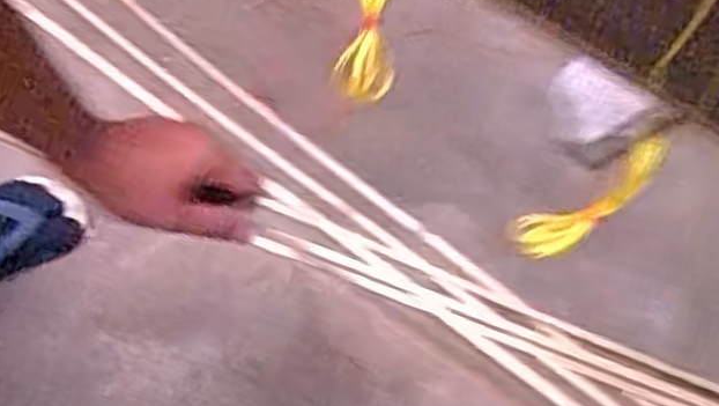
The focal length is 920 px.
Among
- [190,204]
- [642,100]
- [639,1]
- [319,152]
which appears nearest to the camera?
[639,1]

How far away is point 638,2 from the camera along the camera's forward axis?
490mm

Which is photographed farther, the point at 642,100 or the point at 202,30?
the point at 202,30

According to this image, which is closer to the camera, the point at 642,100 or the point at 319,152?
the point at 642,100

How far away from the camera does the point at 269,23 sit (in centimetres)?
120.3

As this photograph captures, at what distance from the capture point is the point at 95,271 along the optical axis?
3.494ft

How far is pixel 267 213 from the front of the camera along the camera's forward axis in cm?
106.6

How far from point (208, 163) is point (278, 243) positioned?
440 millimetres

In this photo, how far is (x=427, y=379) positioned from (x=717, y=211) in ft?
1.278

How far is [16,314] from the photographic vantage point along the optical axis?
1053mm

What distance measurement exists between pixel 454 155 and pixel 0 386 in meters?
0.592

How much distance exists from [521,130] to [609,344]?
282 millimetres

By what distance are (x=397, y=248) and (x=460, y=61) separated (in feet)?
0.861

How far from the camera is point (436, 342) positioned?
3.353 ft

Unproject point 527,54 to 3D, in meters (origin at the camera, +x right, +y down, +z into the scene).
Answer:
(0.209, -0.184, 1.138)

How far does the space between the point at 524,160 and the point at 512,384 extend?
10.92 inches

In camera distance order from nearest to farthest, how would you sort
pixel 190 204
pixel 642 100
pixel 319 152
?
pixel 190 204 → pixel 642 100 → pixel 319 152

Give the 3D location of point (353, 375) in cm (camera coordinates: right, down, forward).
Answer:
(-0.7, 19.1, 101.8)

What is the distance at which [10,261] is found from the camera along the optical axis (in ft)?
3.497

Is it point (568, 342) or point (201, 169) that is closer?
point (201, 169)

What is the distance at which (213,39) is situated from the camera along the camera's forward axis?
1212 millimetres

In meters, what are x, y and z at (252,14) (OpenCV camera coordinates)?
(-0.140, -0.247, 1.208)

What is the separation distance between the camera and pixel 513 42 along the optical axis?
3.749 feet
